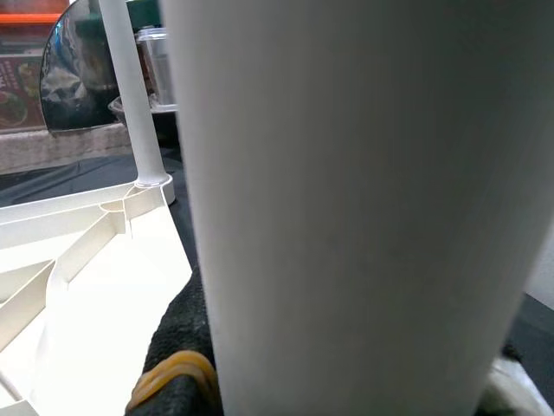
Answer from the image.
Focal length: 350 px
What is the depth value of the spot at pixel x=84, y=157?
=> 979 millimeters.
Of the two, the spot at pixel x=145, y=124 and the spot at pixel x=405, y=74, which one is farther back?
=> The spot at pixel x=145, y=124.
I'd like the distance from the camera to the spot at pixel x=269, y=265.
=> 51 millimeters.
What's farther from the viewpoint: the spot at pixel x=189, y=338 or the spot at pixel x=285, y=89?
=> The spot at pixel x=189, y=338.
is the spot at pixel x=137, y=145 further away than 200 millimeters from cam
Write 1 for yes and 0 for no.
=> 1
